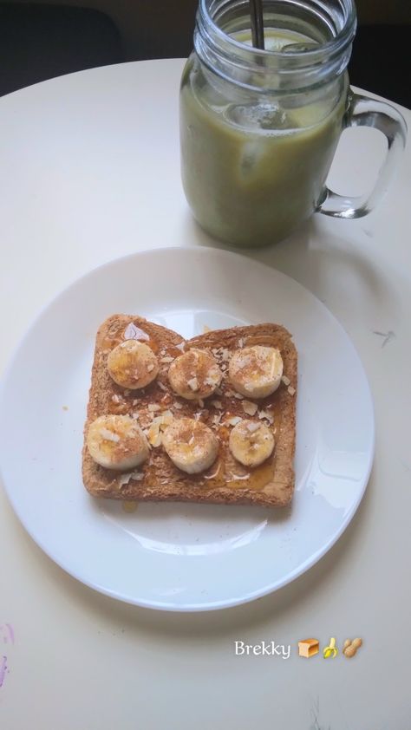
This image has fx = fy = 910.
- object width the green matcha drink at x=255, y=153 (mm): 76
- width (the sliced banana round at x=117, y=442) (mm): 33
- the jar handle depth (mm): 494
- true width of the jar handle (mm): 34
